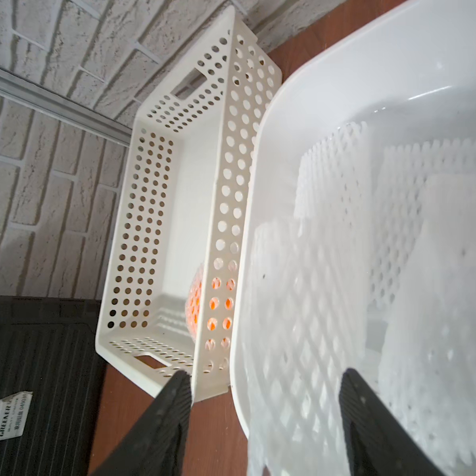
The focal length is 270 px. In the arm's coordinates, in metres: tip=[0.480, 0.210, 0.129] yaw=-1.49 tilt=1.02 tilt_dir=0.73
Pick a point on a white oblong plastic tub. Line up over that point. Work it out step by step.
White oblong plastic tub: pixel (413, 49)
Where the gripper would land: (391, 355)
Gap right in the picture ≈ 0.047 m
Gap up in the picture ≈ 0.165 m
Picture right, in the arm's axes = (cos(yaw), sin(yaw)) = (cos(-1.49), sin(-1.49)) = (0.081, -0.997)
Picture up, in the arm's axes = (-sin(yaw), cos(yaw)) = (0.997, 0.081)
Move = gap right × picture right + gap up × picture up = 0.047 × (0.081, -0.997) + 0.165 × (0.997, 0.081) = (0.168, -0.033) m
New position = tip + move = (0.480, 0.210) + (0.168, -0.033) = (0.648, 0.177) m
Length of the move = √(0.168² + (-0.033)²) = 0.171 m
Lined up before the move (within 0.02 m)? 0.171 ≥ 0.02, so no
